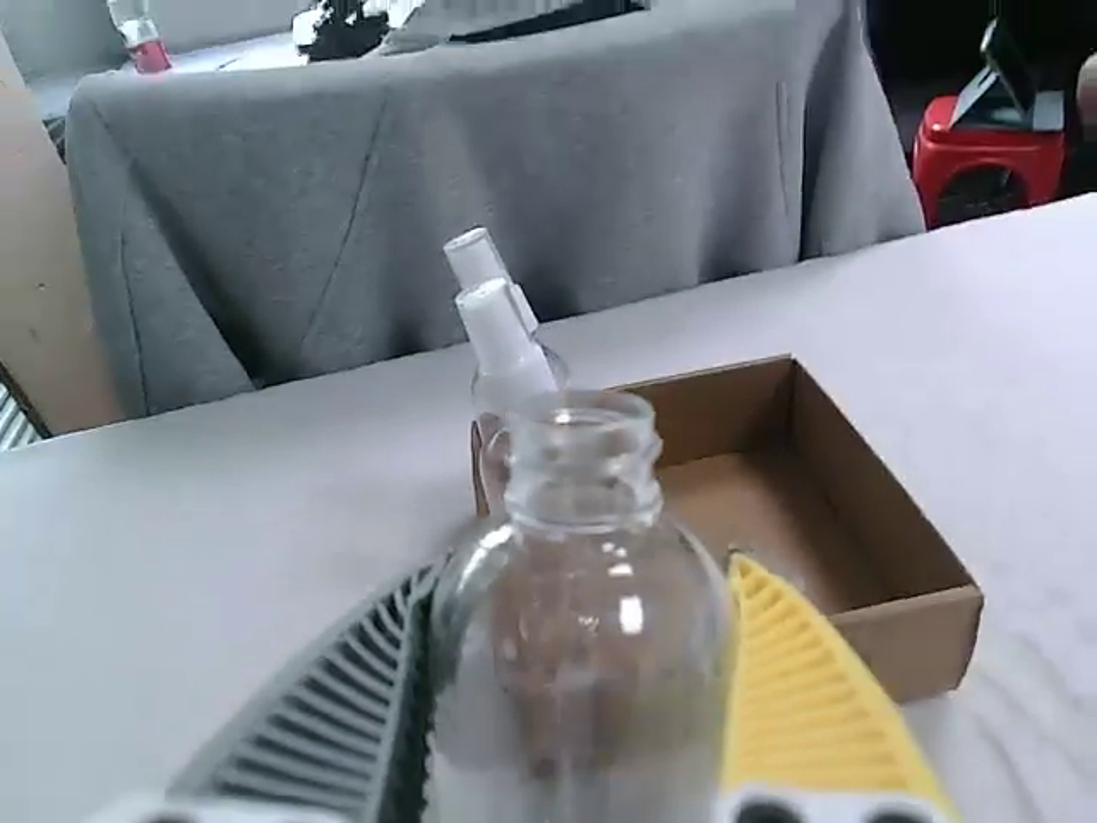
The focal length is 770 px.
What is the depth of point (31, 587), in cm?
38.3
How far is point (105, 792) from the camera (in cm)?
28.7
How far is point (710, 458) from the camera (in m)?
0.385
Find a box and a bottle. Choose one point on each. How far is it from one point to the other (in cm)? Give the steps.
Box: at (767, 470), depth ≈ 37.1 cm
Bottle: at (580, 616), depth ≈ 9.8 cm
Gap across the image ≈ 10.0 cm
Depth gap = 37.1 - 9.8 = 27.3 cm
Distance = sqrt(gap across the image^2 + depth gap^2) = sqrt(10.0^2 + 27.3^2) = 29.1 cm
